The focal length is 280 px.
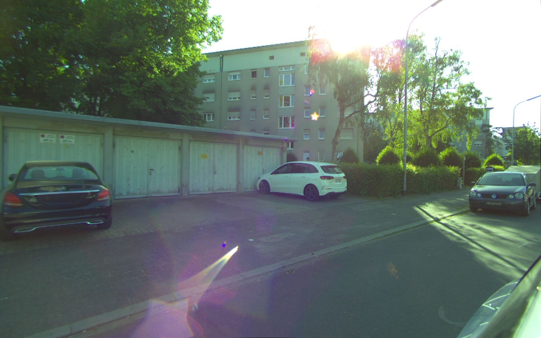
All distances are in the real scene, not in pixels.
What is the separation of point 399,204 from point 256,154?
6939mm

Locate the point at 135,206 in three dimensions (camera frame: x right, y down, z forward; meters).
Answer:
(-4.22, 1.26, 8.96)

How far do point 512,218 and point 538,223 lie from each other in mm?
937

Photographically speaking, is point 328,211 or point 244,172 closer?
point 328,211

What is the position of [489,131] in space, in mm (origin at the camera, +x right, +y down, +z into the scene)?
(56097, -8350, 70608)

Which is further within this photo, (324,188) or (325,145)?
(325,145)

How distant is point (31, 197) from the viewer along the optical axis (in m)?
4.75

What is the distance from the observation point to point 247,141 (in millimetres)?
13715

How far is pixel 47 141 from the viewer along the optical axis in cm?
888

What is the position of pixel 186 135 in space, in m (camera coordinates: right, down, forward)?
(-3.34, -1.23, 11.68)

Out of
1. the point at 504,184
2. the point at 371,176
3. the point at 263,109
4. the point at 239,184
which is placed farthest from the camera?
the point at 263,109

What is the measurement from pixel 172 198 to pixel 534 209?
43.7 feet

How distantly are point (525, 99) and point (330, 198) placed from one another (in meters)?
31.9

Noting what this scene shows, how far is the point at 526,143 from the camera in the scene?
56730 mm

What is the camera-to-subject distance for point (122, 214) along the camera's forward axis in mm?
7906

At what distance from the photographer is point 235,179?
13.5 m

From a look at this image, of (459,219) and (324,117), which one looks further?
(324,117)

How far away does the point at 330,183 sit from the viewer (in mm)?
10755

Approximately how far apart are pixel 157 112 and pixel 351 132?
852 inches

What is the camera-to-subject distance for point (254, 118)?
122 feet

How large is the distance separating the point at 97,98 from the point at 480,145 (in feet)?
274

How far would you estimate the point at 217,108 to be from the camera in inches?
1536

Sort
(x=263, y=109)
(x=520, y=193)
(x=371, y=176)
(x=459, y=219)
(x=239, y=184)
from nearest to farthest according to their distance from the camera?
(x=459, y=219) < (x=520, y=193) < (x=371, y=176) < (x=239, y=184) < (x=263, y=109)
